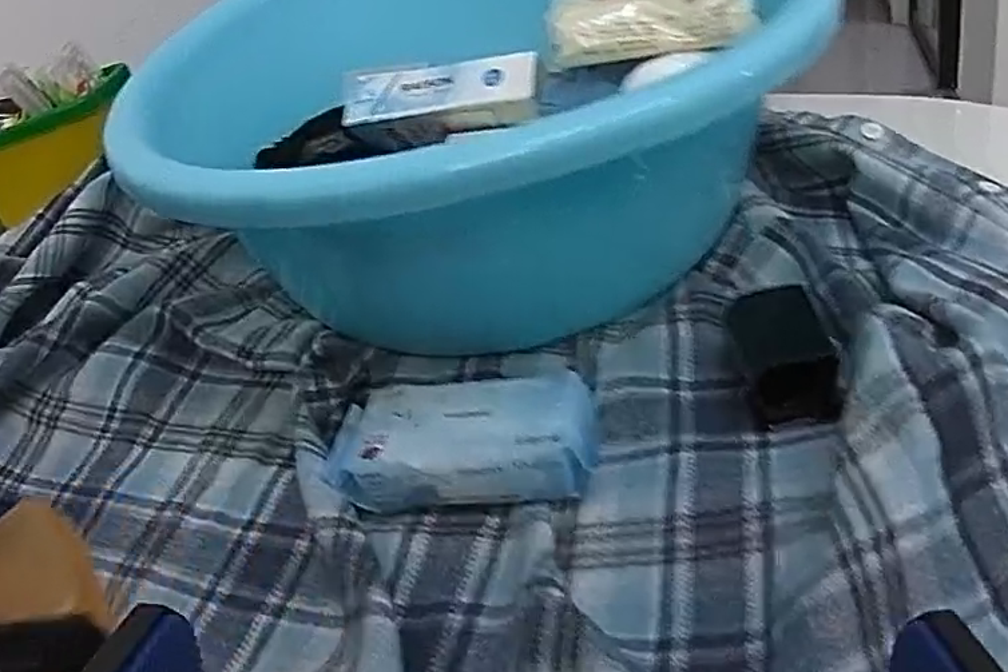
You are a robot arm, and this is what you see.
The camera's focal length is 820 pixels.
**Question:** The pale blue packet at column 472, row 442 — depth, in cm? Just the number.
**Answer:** 25.0

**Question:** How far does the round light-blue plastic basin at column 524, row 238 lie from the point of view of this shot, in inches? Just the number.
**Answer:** 10.0

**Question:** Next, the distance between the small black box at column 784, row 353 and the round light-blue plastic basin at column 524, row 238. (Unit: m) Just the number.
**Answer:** 0.089

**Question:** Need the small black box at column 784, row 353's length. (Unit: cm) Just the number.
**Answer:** 4.5

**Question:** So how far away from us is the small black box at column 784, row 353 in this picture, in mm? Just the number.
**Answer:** 250

